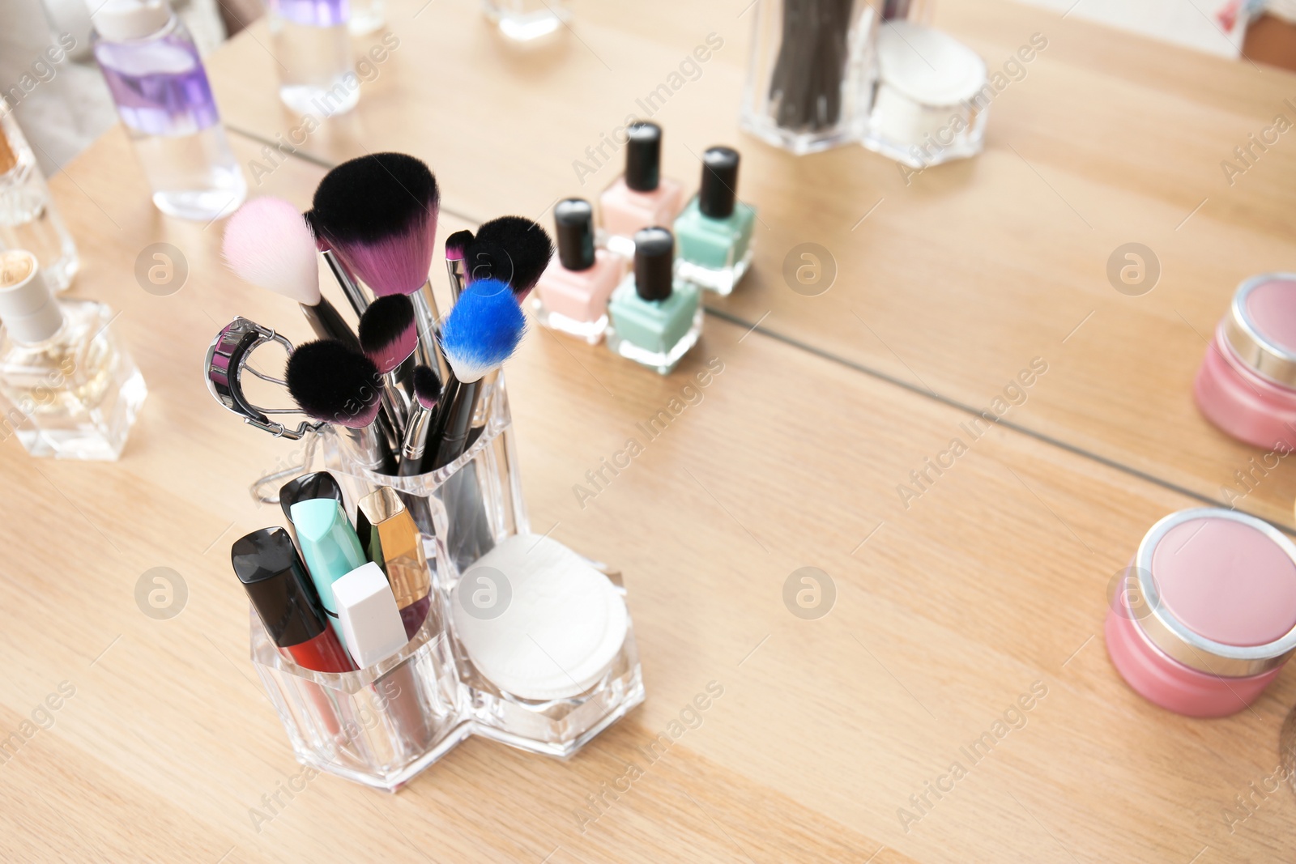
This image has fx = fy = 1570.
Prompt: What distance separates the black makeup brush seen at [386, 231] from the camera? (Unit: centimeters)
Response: 62.7 centimeters

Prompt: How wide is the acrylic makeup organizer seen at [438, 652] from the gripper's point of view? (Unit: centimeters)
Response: 17.6 centimeters

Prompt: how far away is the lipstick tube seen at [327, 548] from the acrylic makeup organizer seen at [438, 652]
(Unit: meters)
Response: 0.093 meters

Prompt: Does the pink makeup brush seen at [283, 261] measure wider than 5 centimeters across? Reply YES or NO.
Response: NO

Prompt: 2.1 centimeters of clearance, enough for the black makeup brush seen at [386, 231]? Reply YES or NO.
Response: NO

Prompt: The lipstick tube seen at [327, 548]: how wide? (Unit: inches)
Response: 0.9 inches

